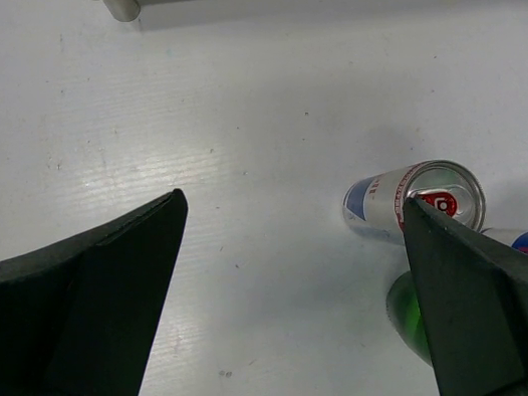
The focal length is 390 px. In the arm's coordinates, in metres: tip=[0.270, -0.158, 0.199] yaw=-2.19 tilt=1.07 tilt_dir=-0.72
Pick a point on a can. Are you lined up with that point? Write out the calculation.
Can: at (373, 202)
Where the gripper would land, going straight down: (262, 216)
Offset right in the picture: about 0.067 m
Offset up in the picture: about 0.008 m
Picture right, in the arm's axes = (cos(yaw), sin(yaw)) = (cos(-2.19), sin(-2.19)) = (-0.580, -0.814)
Picture up, in the arm's axes = (-sin(yaw), cos(yaw)) = (0.814, -0.580)
Move = offset right * picture right + offset up * picture up = 0.067 * (-0.580, -0.814) + 0.008 * (0.814, -0.580) = (-0.032, -0.059) m
New position = tip + move = (0.270, -0.158) + (-0.032, -0.059) = (0.238, -0.217) m
Length of the move = sqrt((-0.032)^2 + (-0.059)^2) = 0.067 m
Lined up (within 0.02 m)? 0.067 >= 0.02, so no
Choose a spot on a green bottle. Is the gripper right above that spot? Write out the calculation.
Green bottle: at (403, 308)
Where the gripper would land, going straight down: (262, 216)
Offset right in the picture: about 0.108 m
Offset up in the picture: about -0.069 m
Picture right, in the arm's axes = (cos(yaw), sin(yaw)) = (cos(-2.19), sin(-2.19)) = (-0.580, -0.814)
Picture up, in the arm's axes = (-sin(yaw), cos(yaw)) = (0.814, -0.580)
Move = offset right * picture right + offset up * picture up = 0.108 * (-0.580, -0.814) + (-0.069) * (0.814, -0.580) = (-0.119, -0.048) m
New position = tip + move = (0.270, -0.158) + (-0.119, -0.048) = (0.151, -0.206) m
Length of the move = sqrt((-0.119)^2 + (-0.048)^2) = 0.128 m
Lined up (within 0.02 m)? 0.128 >= 0.02, so no
